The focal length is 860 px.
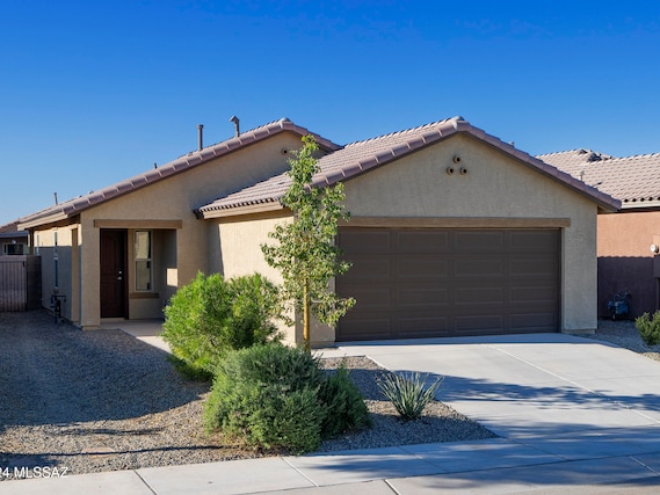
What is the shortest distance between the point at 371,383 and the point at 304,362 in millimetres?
2464

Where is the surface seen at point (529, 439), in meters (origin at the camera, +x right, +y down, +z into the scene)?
(2.30, 2.22, 9.84)

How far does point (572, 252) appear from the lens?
57.5 feet

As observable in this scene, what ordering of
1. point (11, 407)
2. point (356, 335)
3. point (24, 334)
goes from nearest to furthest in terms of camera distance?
point (11, 407) < point (356, 335) < point (24, 334)

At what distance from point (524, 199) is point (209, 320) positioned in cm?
757

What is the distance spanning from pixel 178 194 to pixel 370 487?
511 inches

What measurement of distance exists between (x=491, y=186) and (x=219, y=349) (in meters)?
7.04

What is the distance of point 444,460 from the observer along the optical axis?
8895 mm

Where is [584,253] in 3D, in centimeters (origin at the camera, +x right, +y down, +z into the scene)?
(525, 12, 1763)

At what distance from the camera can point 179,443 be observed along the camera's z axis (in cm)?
953

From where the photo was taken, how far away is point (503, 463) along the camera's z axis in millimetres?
8818

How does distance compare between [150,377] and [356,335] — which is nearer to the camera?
[150,377]

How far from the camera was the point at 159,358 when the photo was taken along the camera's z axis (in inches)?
580

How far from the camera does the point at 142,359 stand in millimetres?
14721

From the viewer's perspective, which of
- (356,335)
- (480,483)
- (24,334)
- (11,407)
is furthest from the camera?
(24,334)

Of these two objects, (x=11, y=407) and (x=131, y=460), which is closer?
(x=131, y=460)

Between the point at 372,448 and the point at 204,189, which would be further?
the point at 204,189

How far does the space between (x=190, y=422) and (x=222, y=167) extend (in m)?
10.9

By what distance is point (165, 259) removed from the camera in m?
21.0

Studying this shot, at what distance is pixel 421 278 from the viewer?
16389 millimetres

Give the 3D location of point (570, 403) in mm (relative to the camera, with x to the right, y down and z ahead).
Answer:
(3299, 2151, 11717)

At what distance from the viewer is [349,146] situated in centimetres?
2095

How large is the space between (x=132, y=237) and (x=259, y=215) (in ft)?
17.2
